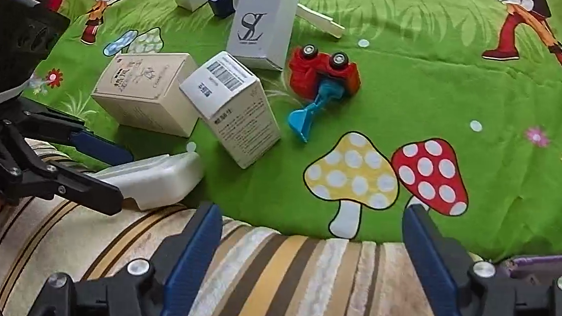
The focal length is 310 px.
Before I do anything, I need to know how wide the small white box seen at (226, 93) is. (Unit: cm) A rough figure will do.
4
